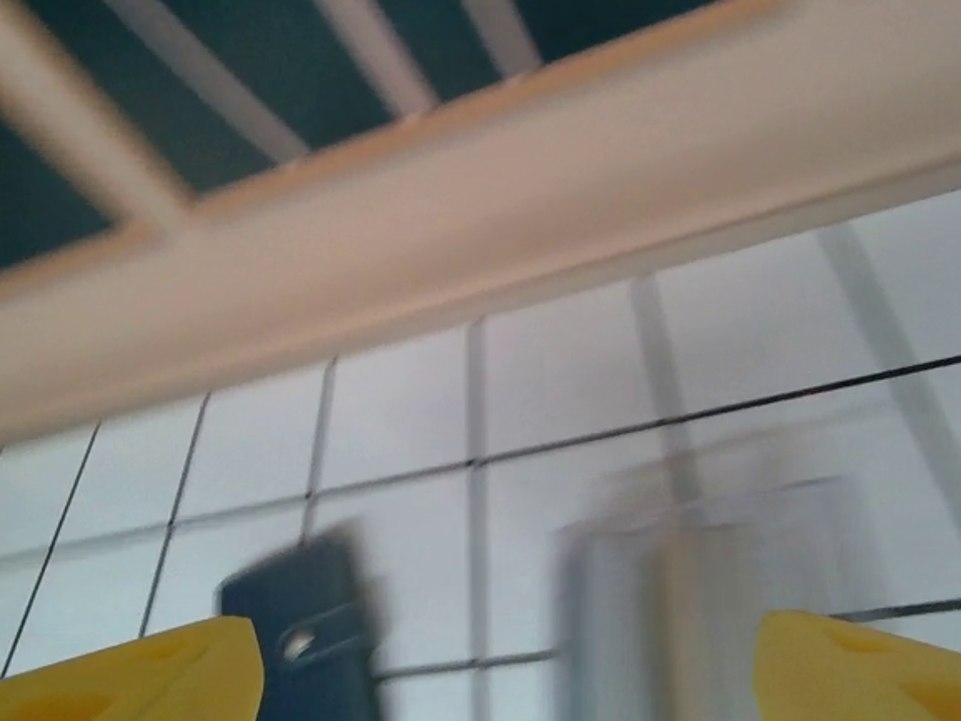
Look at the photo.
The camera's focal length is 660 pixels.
Question: alignment move for the card holder @ (300,691)?
A. right: 9 cm; down: 17 cm
B. right: 9 cm; up: 17 cm
C. left: 9 cm; down: 17 cm
D. left: 9 cm; up: 17 cm
Answer: C.

Question: Is the gripper's aim off the cards @ (708,650) by no more than 5 cm?
A. Yes
B. No
Answer: B.

Question: Quick check: fingertips to the card holder @ (300,691), along the approach axis, how far?
A. 21 cm
B. 9 cm
C. 6 cm
D. 14 cm
Answer: D.

Question: Forward gap along the gripper's axis between gripper tips and the cards @ (708,650)?
A. 5 cm
B. 8 cm
C. 18 cm
D. 12 cm
Answer: B.

